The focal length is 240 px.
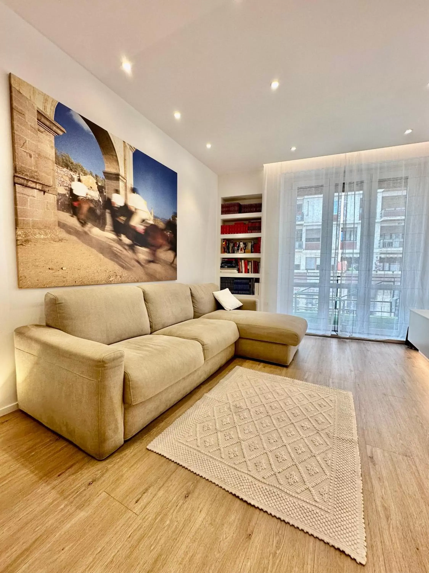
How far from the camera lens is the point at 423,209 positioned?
319cm

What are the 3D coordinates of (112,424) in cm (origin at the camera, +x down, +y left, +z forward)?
(73, 54, 126)

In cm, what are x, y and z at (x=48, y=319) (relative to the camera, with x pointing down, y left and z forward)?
(24, 119, 171)

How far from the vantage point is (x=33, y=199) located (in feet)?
5.55

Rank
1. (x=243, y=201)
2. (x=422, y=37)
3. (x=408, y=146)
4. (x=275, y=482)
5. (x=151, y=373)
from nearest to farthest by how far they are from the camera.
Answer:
1. (x=275, y=482)
2. (x=151, y=373)
3. (x=422, y=37)
4. (x=408, y=146)
5. (x=243, y=201)

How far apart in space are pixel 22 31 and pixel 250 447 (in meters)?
3.03

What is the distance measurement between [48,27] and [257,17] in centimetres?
143

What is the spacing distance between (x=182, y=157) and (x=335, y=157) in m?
2.24

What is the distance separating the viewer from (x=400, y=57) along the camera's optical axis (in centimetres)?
184

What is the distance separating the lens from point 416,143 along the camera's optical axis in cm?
316

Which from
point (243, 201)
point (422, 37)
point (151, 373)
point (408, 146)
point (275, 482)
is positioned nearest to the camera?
point (275, 482)

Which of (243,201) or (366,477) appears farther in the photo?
(243,201)

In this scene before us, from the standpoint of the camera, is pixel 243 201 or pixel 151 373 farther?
pixel 243 201

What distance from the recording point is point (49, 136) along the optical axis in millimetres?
1767

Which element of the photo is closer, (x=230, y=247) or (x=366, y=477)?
(x=366, y=477)

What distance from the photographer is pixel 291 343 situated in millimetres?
2455

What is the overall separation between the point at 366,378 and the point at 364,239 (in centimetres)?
204

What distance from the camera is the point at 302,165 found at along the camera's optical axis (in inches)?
147

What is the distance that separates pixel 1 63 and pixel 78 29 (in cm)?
56

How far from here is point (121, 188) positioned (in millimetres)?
2363

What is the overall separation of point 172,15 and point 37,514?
2.80 m

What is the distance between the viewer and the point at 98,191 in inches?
84.3

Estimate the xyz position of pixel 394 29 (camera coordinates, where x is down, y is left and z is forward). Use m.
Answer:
(-1.75, -1.23, 1.63)
